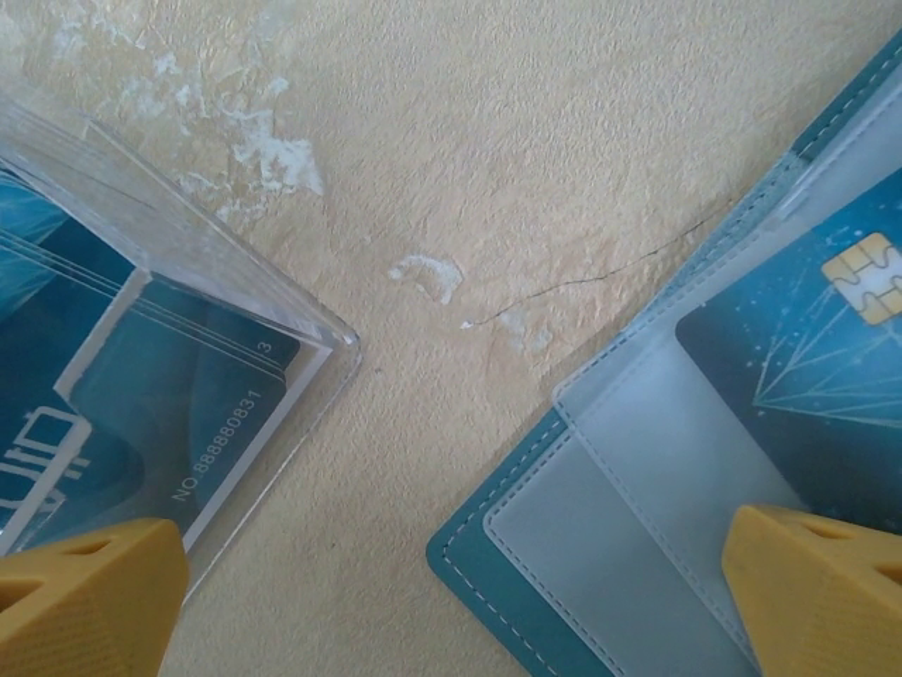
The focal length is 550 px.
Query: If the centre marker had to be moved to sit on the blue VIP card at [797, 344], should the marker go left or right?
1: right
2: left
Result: 1
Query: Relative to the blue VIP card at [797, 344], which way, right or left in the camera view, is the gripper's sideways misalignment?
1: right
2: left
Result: 2
